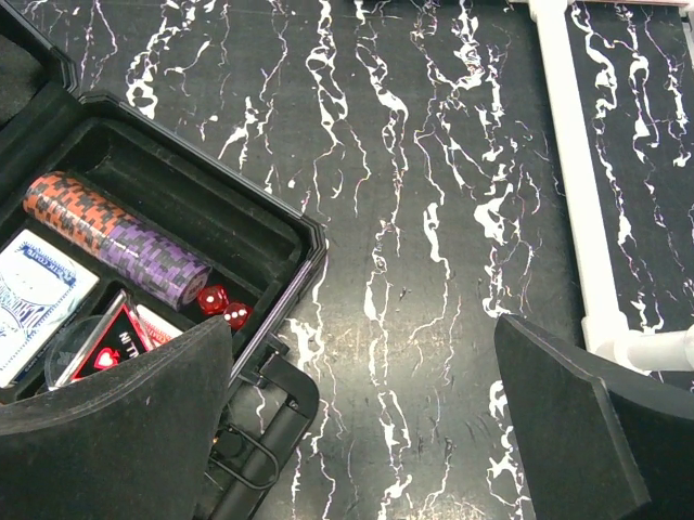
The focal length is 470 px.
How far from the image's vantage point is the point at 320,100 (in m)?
0.43

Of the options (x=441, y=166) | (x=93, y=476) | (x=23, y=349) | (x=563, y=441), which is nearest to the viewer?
(x=93, y=476)

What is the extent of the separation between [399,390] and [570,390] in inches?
11.10

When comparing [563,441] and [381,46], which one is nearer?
[563,441]

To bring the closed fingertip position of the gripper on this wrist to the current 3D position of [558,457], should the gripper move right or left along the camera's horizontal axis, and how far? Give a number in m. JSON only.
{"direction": "right", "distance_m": 0.040}

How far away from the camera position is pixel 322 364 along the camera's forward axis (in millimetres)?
365

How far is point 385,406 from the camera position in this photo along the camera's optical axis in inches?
14.14

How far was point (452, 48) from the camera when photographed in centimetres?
45.2

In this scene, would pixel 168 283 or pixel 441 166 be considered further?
pixel 441 166

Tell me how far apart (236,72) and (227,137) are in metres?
0.07

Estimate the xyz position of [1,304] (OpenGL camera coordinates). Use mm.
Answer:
(-235, -31, -330)

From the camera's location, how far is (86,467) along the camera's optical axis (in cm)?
7.3

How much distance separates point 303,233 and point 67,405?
27.0 cm

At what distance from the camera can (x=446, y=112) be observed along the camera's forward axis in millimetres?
432

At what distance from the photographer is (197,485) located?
12.0 cm

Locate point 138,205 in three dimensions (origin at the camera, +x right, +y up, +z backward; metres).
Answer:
(-0.164, 0.043, -0.378)

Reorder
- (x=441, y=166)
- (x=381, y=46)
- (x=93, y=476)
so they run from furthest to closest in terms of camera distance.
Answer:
(x=381, y=46)
(x=441, y=166)
(x=93, y=476)

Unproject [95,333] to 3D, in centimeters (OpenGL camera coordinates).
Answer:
(-16.4, -4.8, -31.4)

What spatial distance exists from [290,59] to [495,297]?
28.3cm

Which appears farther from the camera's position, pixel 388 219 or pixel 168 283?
pixel 388 219

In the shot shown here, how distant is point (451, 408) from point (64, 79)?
378 millimetres

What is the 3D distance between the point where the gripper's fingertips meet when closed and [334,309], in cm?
22.9

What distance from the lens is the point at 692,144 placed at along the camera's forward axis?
44.1 centimetres

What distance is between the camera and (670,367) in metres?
0.29

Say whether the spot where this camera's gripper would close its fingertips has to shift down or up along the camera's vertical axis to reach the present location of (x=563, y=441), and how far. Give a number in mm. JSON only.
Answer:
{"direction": "down", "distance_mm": 18}

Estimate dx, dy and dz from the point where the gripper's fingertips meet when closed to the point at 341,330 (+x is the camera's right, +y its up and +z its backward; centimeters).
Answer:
(-1.0, -3.6, -22.4)

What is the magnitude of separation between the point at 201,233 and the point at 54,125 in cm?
12.5
